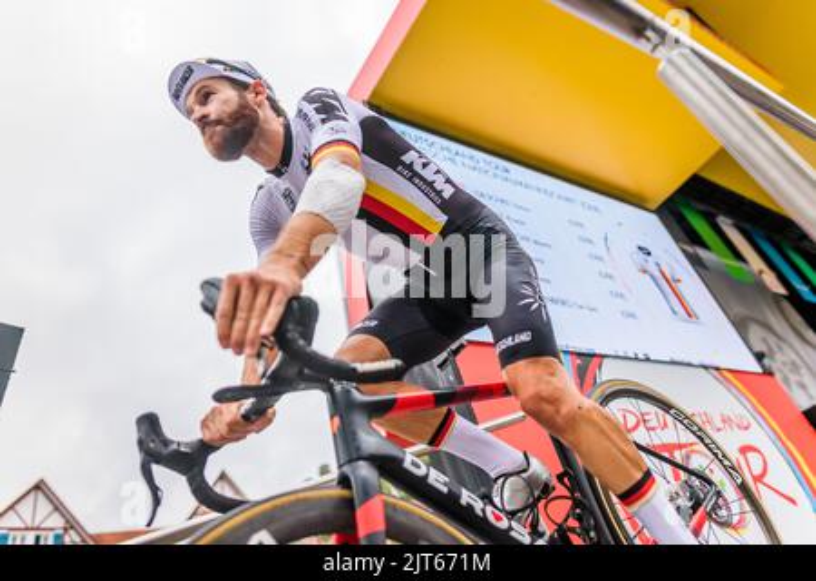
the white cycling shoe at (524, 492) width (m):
0.12
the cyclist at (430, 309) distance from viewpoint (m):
1.81
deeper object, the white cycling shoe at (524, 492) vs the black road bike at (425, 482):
white cycling shoe
